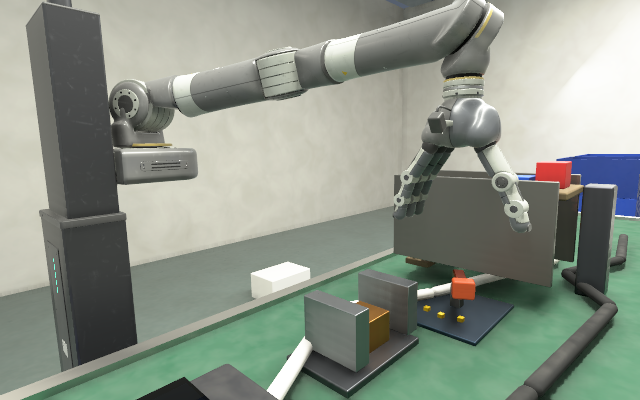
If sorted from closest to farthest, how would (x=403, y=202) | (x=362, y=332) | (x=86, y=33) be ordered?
(x=362, y=332), (x=403, y=202), (x=86, y=33)

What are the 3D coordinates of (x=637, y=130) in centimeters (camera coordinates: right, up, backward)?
(369.1, 80.8, -427.9)

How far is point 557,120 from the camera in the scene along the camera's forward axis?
481.6 centimetres

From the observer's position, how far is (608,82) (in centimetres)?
441.0

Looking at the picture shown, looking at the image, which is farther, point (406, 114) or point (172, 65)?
point (406, 114)

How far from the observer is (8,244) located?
2.737 metres

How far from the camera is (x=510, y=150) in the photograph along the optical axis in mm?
5253

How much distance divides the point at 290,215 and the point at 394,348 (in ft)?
13.774

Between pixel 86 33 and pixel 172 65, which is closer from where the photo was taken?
pixel 86 33

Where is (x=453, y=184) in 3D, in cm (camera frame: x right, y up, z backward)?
(27.6, 3.2, -76.1)

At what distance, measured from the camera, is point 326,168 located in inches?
202.25

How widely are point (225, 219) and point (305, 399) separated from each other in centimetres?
372.1

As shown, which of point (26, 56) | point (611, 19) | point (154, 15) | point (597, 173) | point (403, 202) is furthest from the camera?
point (611, 19)

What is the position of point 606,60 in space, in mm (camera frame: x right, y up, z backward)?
(3424, 1667, -4399)

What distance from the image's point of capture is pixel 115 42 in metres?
3.128

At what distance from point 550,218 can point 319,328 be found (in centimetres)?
44.7

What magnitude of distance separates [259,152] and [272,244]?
3.572 feet

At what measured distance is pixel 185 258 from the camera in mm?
3593

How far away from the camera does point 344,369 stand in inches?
20.11

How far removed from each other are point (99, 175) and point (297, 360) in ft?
1.941

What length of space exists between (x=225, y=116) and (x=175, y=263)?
5.262ft

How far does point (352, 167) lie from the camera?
5.544m
